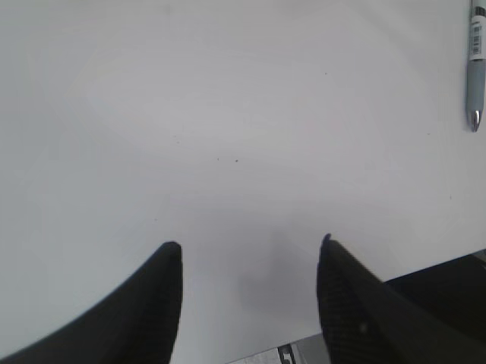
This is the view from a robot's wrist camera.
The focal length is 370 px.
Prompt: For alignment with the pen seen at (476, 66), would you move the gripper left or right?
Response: With the gripper as reference, the pen seen at (476, 66) sits to the right.

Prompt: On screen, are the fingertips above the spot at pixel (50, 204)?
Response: No.

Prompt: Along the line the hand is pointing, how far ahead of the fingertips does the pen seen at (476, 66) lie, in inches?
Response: The forward offset of the pen seen at (476, 66) from the gripper's fingertips along the approach axis is 8.0 in.

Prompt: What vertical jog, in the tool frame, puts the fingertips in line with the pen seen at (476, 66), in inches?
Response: For the arm to point straight at the pen seen at (476, 66), its up/down shift in the end effector's frame is 1.7 in up.

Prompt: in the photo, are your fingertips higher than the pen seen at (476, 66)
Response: No.

